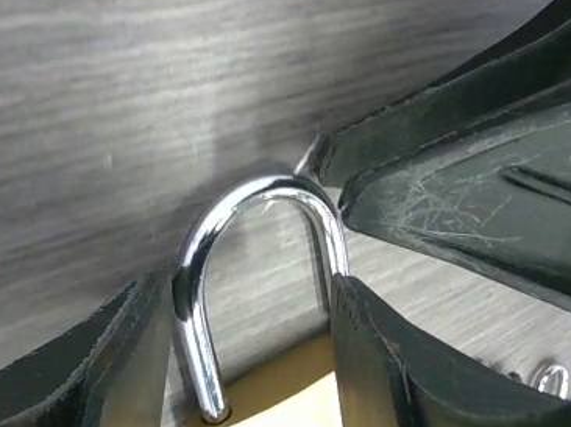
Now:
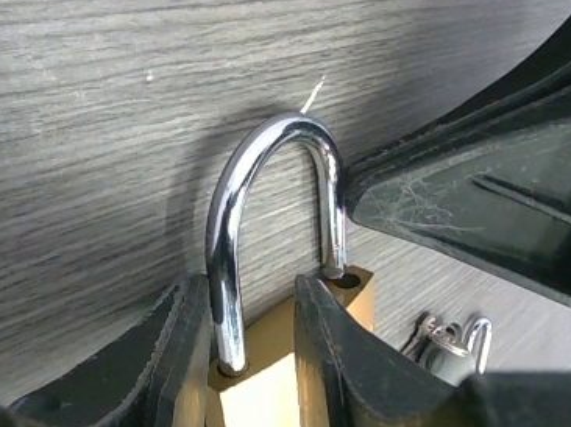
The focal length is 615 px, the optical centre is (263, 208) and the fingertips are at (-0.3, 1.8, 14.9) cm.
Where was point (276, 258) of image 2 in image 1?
[276, 314]
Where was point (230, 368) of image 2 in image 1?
[210, 416]
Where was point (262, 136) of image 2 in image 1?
[243, 188]
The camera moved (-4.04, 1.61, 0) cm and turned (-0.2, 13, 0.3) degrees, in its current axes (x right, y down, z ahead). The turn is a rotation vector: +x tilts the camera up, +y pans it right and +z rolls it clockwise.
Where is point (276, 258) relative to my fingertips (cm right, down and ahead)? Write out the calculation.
Same point in image 1: (276, 314)
Lens distortion: small
Corrected for the turn = (276, 314) rotated by (0.2, -13, -0.3) degrees = (135, 314)
Disparity in x = 135 − 276 = -141 px
Pixels from centre = 135 − 263 = -128 px
Depth = (focal length × move right − pixels from centre × move ahead) / disparity = (615 × (-4.04) − (-128) × 0) / (-141) = (-2484.6 − 0) / (-141) = -2484.6 / (-141) = 17.6 cm
Right of the camera = (x − centre x) × depth / focal length = (276 − 263) × 17.6 / 615 = 0.4 cm
Down from the camera = (y − centre y) × depth / focal length = (258 − 208) × 17.6 / 615 = 1.4 cm
From the fingertips = (right, down, depth) − fingertips = (0.4, 1.4, 17.6) − (-0.3, 1.8, 14.9) = (0.7, -0.4, 2.7) cm
If I closed now, would that point be between the fingertips? no
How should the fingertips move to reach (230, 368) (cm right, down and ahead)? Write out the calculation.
Same point in image 1: (210, 416)
Lens distortion: small
Corrected for the turn = (210, 416) rotated by (0.2, -13, -0.3) degrees = (65, 424)
Disparity in x = 65 − 230 = -165 px
Pixels from centre = 65 − 263 = -198 px
Depth = (focal length × move right − pixels from centre × move ahead) / disparity = (615 × (-4.04) − (-198) × 0) / (-165) = (-2484.6 − 0) / (-165) = -2484.6 / (-165) = 15.1 cm
Right of the camera = (x − centre x) × depth / focal length = (230 − 263) × 15.1 / 615 = -0.8 cm
Down from the camera = (y − centre y) × depth / focal length = (368 − 208) × 15.1 / 615 = 3.9 cm
From the fingertips = (right, down, depth) − fingertips = (-0.8, 3.9, 15.1) − (-0.3, 1.8, 14.9) = (-0.5, 2.1, 0.2) cm
If I closed now, would that point be between the fingertips? maybe
